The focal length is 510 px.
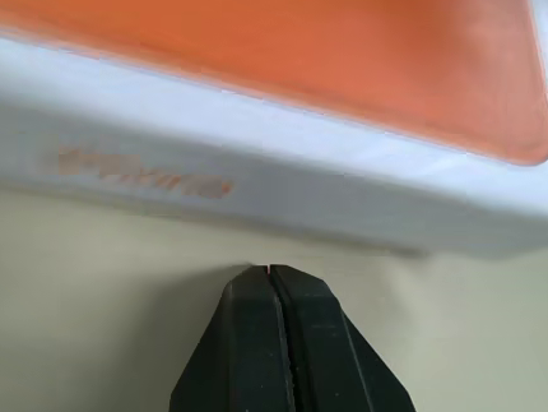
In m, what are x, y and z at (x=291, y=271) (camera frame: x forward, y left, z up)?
(0.082, -0.003, -0.011)

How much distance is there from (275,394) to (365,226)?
0.147ft

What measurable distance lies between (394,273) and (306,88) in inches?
2.22

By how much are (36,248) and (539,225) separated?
0.295ft

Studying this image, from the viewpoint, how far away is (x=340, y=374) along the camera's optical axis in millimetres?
64

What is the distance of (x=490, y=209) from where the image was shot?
0.294ft

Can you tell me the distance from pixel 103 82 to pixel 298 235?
5.4 cm

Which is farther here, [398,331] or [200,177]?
[398,331]

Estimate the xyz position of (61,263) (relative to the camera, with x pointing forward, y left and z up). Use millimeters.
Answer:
(81, 36, -10)

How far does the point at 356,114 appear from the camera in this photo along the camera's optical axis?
0.081 meters

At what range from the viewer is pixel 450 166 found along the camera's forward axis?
0.085 meters

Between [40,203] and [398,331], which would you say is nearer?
[40,203]

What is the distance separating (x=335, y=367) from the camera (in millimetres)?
64

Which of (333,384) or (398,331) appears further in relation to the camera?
(398,331)

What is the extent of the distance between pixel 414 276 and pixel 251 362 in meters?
0.068

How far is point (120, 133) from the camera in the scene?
0.064 m

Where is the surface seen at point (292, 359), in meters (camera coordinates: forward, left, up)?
(0.066, -0.002, -0.020)

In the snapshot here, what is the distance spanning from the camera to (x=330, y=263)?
4.31 inches

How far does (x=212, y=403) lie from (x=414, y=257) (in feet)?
0.250

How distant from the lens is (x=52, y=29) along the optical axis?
0.202ft

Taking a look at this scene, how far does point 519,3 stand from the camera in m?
0.115
